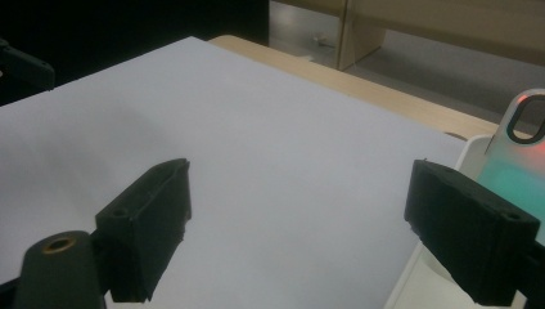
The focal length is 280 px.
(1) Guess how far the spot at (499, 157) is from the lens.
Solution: The spot at (499, 157) lies at roughly 0.195 metres from the camera.
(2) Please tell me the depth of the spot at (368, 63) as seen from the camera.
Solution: Seen from the camera, the spot at (368, 63) lies at a depth of 1.908 metres.
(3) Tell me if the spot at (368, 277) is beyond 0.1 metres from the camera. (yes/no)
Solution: yes
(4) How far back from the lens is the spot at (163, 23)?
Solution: The spot at (163, 23) has a depth from the camera of 1.090 metres.
